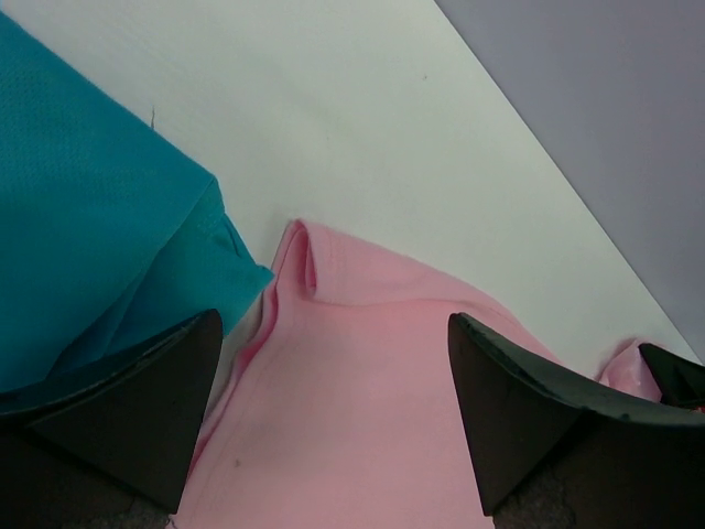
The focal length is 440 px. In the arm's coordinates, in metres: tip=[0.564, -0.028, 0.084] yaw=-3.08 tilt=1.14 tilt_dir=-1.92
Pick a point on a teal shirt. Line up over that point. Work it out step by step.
Teal shirt: pixel (121, 245)
Going straight down, the gripper lands at: (250, 317)
Gap right in the picture ≈ -0.061 m
Gap up in the picture ≈ 0.024 m
Picture right, in the arm's axes = (cos(yaw), sin(yaw)) = (cos(-3.08), sin(-3.08)) = (-0.998, -0.062)
Picture up, in the arm's axes = (-sin(yaw), cos(yaw)) = (0.062, -0.998)
Move = gap right × picture right + gap up × picture up = -0.061 × (-0.998, -0.062) + 0.024 × (0.062, -0.998) = (0.062, -0.020) m
Target = tip + move = (0.564, -0.028) + (0.062, -0.020) = (0.626, -0.048) m
Length of the move = √(0.062² + (-0.020)²) = 0.065 m
Already lined up (within 0.02 m)? 0.065 ≥ 0.02, so no
